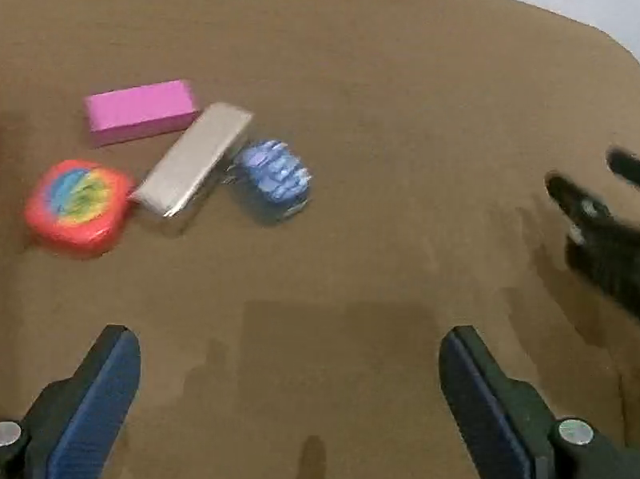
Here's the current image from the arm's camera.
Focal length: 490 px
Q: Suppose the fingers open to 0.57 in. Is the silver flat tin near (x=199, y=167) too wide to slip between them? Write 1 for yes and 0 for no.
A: 1
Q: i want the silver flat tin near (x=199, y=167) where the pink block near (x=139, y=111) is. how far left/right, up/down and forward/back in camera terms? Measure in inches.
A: left by 1.5 in, up by 1.3 in and forward by 0.7 in
